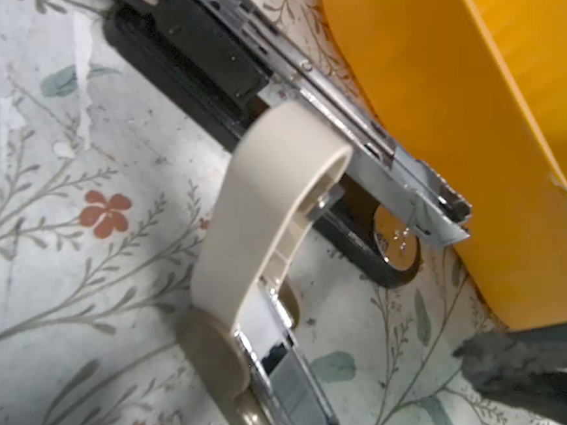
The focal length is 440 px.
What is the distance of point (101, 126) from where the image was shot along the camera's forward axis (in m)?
0.130

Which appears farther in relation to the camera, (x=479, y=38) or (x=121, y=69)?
(x=479, y=38)

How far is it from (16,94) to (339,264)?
0.403ft

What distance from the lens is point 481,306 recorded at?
0.776 feet

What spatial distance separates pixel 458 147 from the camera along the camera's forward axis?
19.0 centimetres

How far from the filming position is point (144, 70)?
0.142 metres

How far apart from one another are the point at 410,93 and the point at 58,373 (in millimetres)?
164

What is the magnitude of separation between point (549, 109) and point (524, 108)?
16.5cm

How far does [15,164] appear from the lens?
0.372 ft

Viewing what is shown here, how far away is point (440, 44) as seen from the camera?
0.171 m

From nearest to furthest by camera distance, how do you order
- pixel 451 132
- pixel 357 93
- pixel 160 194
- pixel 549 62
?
1. pixel 160 194
2. pixel 451 132
3. pixel 357 93
4. pixel 549 62

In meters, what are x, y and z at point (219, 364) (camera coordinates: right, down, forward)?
(-0.018, 0.039, 0.121)

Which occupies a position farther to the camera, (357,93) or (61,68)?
(357,93)

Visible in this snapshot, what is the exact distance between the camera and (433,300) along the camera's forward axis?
0.695 feet

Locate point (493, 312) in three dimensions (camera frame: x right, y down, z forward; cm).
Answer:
(11.2, 5.0, 23.7)

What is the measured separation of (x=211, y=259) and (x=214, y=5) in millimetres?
76

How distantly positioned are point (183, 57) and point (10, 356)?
93 millimetres

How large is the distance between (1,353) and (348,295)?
118 mm

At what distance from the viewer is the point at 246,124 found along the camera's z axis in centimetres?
15.4

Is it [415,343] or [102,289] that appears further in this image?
[415,343]

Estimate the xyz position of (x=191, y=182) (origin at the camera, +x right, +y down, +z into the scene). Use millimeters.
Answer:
(-30, -9, 145)

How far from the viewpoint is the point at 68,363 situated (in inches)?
4.34

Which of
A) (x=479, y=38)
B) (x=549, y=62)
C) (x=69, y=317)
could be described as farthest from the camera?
(x=549, y=62)
